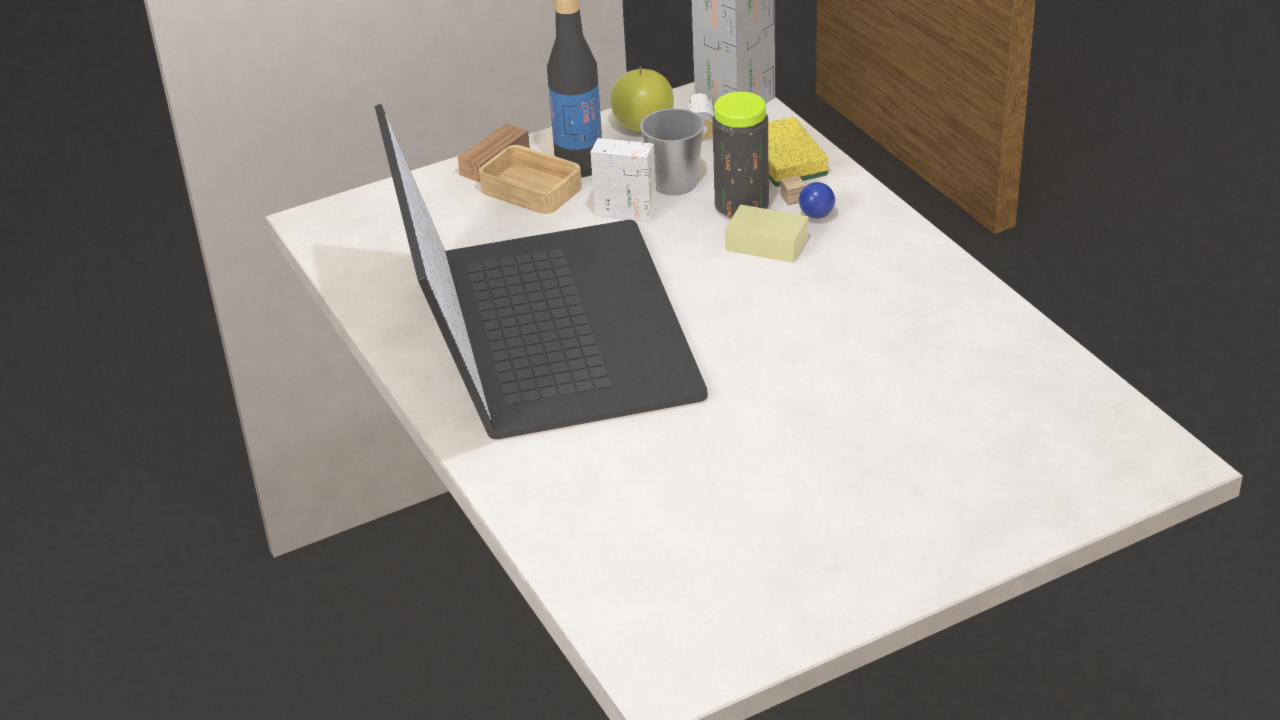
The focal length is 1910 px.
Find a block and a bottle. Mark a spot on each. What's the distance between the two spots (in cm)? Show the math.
Block: at (490, 149), depth ≈ 233.9 cm
Bottle: at (573, 89), depth ≈ 225.1 cm
Difference in the image plane ≈ 12.1 cm
Depth difference = 233.9 - 225.1 = 8.8 cm
Distance = √(difference in the image plane² + depth difference²) = √(12.1² + 8.8²) = 15.0 cm
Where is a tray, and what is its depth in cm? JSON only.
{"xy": [530, 179], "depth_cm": 232.3}
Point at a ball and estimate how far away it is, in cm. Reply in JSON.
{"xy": [817, 200], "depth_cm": 220.2}
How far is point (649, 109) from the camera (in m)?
2.358
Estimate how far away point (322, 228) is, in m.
2.264
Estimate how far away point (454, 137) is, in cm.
280.5
